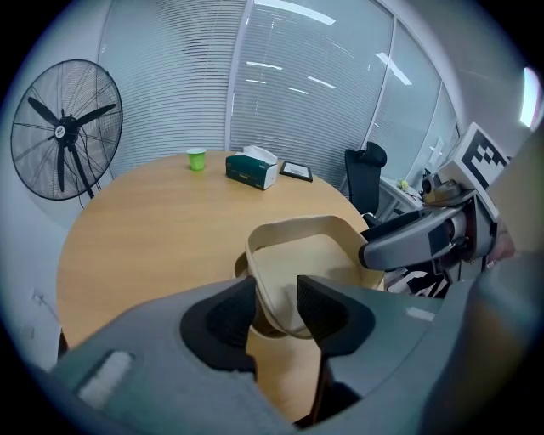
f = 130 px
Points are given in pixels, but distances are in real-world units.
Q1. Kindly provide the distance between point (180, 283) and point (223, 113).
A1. 88.3cm

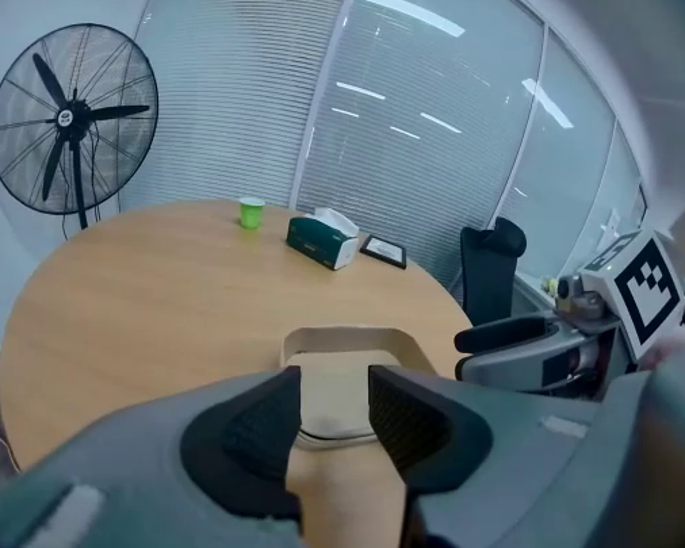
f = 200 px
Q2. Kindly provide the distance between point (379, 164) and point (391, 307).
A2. 73.6cm

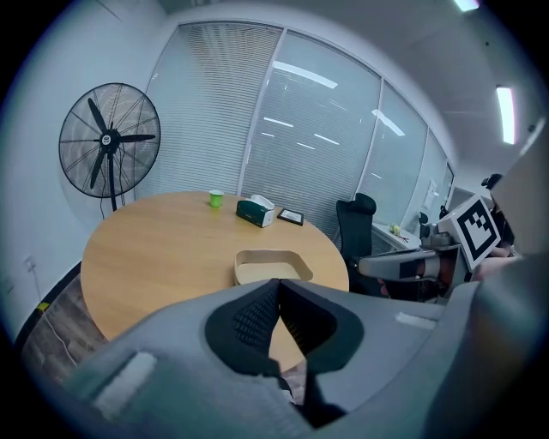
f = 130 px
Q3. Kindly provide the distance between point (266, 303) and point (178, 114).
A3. 133.3cm

